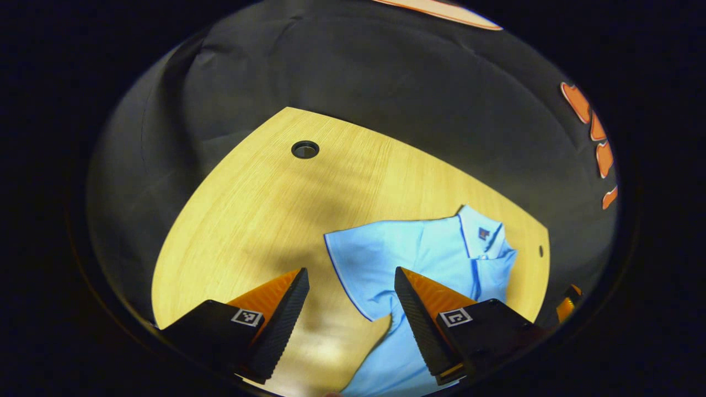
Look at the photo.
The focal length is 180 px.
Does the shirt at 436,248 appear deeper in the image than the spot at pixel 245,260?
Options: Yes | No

Yes

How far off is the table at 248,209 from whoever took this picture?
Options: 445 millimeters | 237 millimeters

237 millimeters

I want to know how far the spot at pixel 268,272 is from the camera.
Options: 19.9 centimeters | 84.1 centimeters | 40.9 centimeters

19.9 centimeters

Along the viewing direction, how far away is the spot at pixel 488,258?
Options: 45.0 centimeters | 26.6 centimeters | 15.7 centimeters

26.6 centimeters

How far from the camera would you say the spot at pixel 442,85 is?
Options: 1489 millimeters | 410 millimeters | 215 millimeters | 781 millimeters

215 millimeters

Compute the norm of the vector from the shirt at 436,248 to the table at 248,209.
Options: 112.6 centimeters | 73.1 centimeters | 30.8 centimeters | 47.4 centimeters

30.8 centimeters

